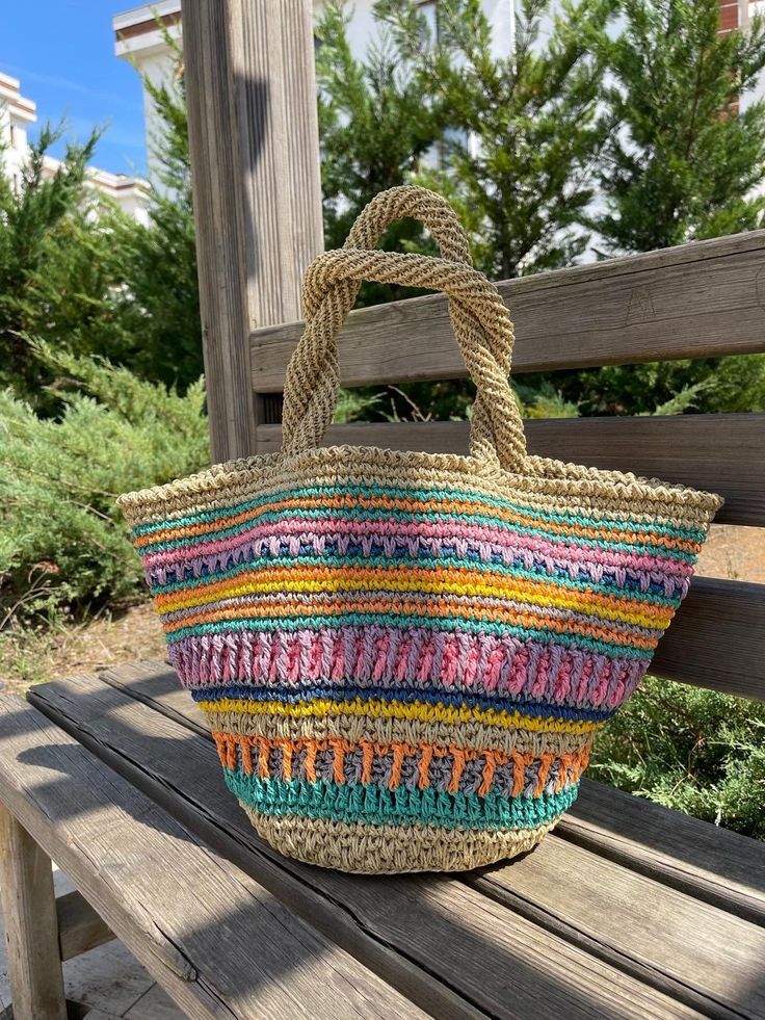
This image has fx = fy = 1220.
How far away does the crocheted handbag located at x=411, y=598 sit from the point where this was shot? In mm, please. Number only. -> 761
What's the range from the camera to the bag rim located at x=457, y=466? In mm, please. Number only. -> 776
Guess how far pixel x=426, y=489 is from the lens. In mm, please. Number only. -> 764
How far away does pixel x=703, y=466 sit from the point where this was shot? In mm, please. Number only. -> 842
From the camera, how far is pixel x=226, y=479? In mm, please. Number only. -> 838
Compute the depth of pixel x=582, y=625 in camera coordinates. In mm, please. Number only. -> 770
